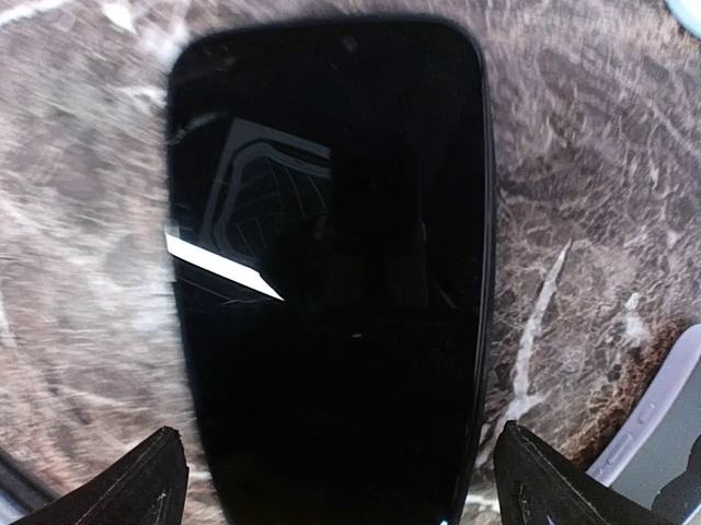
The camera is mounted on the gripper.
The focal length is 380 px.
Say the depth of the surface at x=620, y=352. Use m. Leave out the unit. 0.091
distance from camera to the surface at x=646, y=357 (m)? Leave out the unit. 0.090
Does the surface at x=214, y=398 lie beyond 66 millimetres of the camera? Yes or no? yes
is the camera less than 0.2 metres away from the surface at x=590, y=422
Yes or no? yes
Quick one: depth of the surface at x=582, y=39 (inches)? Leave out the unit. 3.1
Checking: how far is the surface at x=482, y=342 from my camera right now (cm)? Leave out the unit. 8.9
